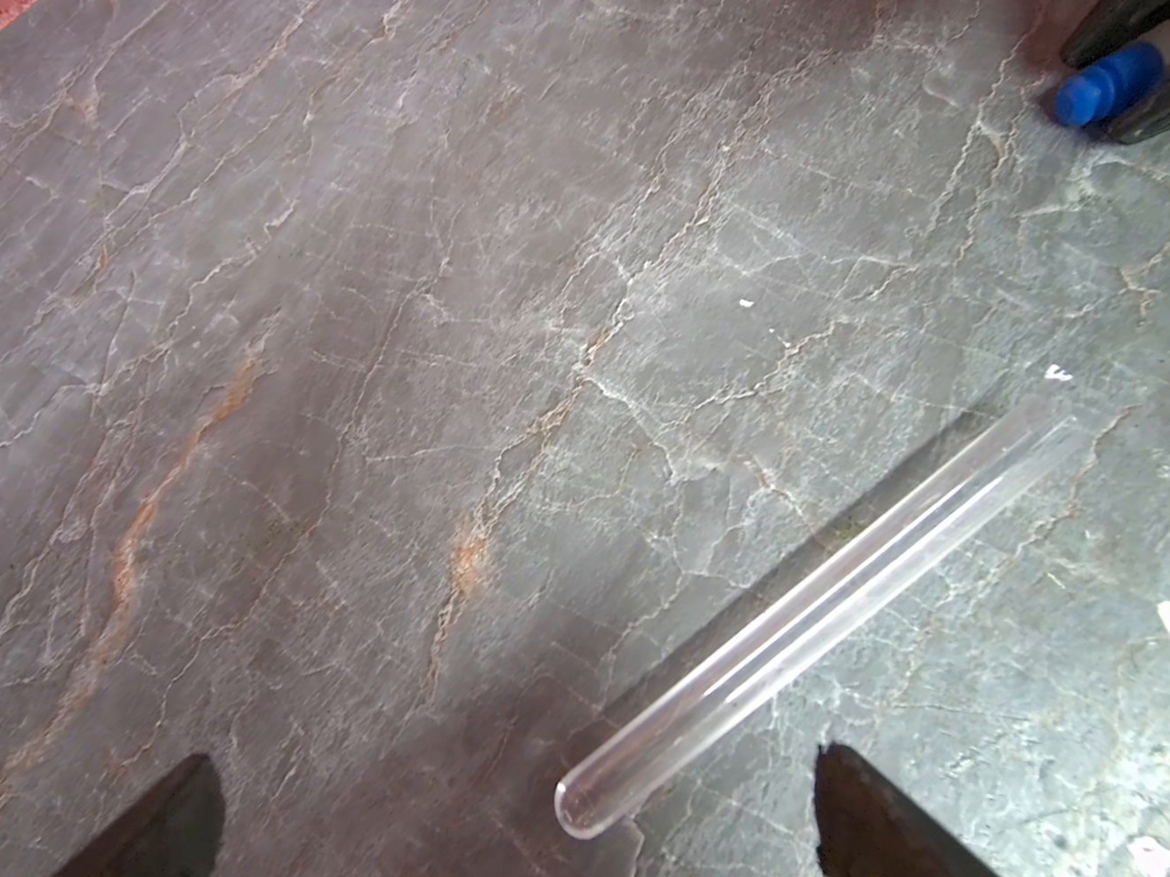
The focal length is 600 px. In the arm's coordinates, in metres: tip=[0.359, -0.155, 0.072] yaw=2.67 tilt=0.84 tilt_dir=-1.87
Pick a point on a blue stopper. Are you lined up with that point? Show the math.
Blue stopper: at (1126, 76)
Where the gripper would land if lowered vertically: (569, 742)
Offset right in the image ≈ 0.162 m
Offset up in the image ≈ 0.159 m
Image right, in the arm's axes = (cos(yaw), sin(yaw)) = (cos(2.67), sin(2.67)) = (-0.891, 0.454)
Image up, in the arm's axes = (-sin(yaw), cos(yaw)) = (-0.454, -0.891)
Move = offset right * image right + offset up * image up = 0.162 * (-0.891, 0.454) + 0.159 * (-0.454, -0.891) = (-0.217, -0.068) m
New position = tip + move = (0.359, -0.155) + (-0.217, -0.068) = (0.142, -0.223) m
Distance to move = sqrt((-0.217)^2 + (-0.068)^2) = 0.227 m
Lined up (within 0.02 m)? 0.227 >= 0.02, so no
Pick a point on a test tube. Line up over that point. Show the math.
Test tube: at (1037, 435)
Where the gripper would land if lowered vertically: (569, 742)
Offset right in the image ≈ 0.120 m
Offset up in the image ≈ 0.067 m
Image right, in the arm's axes = (cos(yaw), sin(yaw)) = (cos(2.67), sin(2.67)) = (-0.891, 0.454)
Image up, in the arm's axes = (-sin(yaw), cos(yaw)) = (-0.454, -0.891)
Move = offset right * image right + offset up * image up = 0.120 * (-0.891, 0.454) + 0.067 * (-0.454, -0.891) = (-0.137, -0.005) m
New position = tip + move = (0.359, -0.155) + (-0.137, -0.005) = (0.222, -0.160) m
Distance to move = sqrt((-0.137)^2 + (-0.005)^2) = 0.137 m
Lined up to begin with (within 0.02 m)? 0.137 >= 0.02, so no
